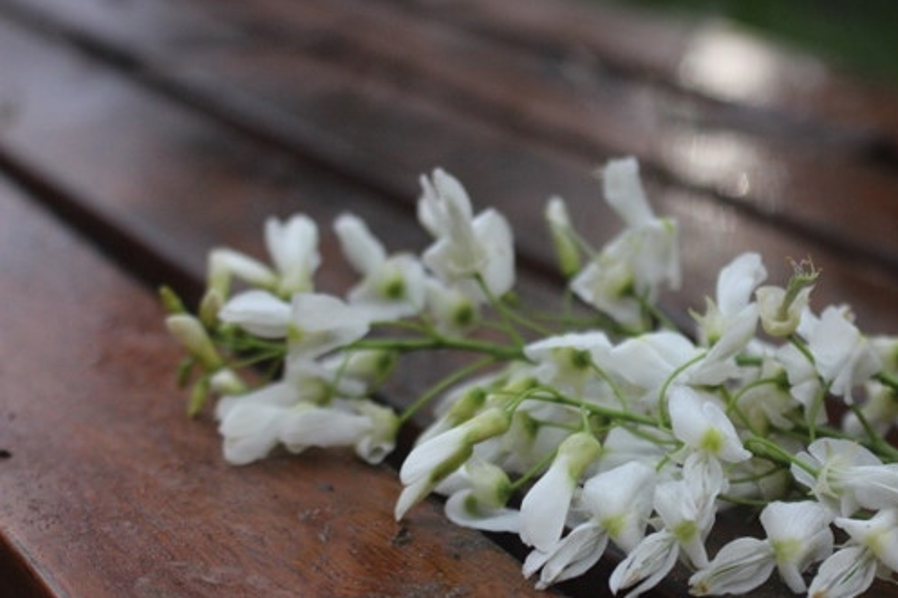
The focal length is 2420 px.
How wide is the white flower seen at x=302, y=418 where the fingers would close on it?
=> 1.4 cm.
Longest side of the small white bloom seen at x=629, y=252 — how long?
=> 2.8 cm.
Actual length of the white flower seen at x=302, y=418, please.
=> 2.9 cm.
